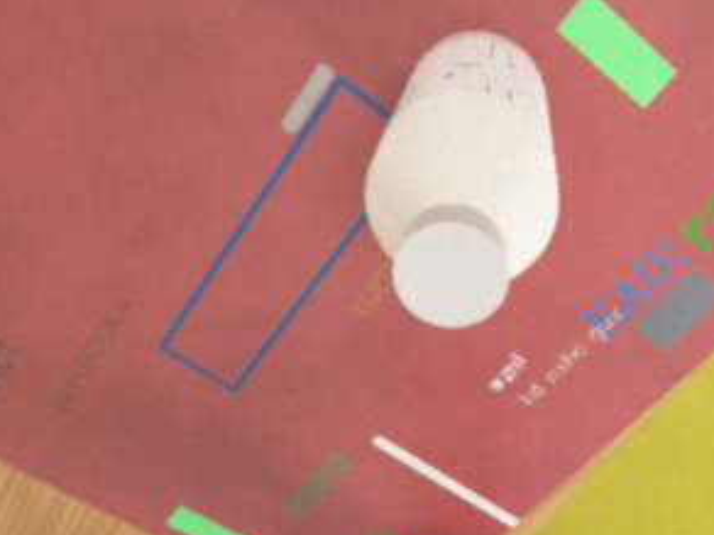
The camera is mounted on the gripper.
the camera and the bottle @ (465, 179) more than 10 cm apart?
yes
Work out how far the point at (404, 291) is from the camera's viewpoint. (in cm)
approximately 20.5 cm
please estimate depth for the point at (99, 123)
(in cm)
approximately 38.7 cm
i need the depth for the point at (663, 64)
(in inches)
approximately 12.9 in
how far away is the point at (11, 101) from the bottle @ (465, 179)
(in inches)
approximately 10.0 in
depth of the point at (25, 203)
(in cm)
approximately 41.2 cm
